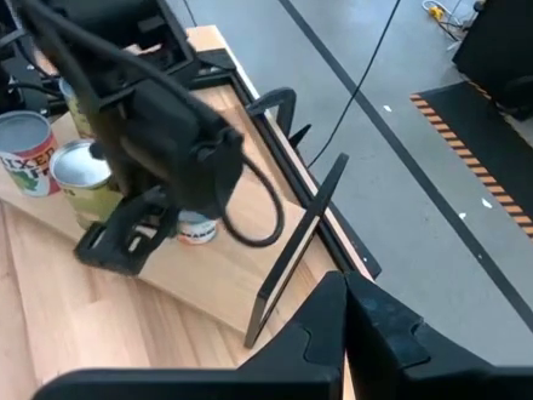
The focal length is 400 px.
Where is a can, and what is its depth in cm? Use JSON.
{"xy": [19, 138], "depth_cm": 44.7}
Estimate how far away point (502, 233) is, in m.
1.84
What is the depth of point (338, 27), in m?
2.58
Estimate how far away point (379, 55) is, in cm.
249.6
